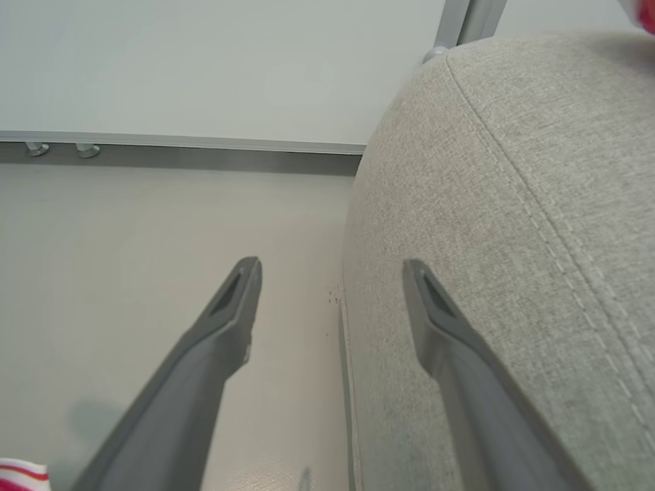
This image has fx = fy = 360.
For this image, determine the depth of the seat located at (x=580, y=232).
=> about 12 centimetres
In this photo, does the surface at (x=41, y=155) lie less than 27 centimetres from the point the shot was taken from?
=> no
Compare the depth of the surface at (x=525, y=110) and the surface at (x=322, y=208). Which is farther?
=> the surface at (x=322, y=208)
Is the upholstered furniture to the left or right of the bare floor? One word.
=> Right
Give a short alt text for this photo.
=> A robot gripper's two grey fingers reach down beside a piece of light grey upholstered furniture on a pale, glossy floor.
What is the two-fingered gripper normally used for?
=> It is used for grasping and picking up objects.
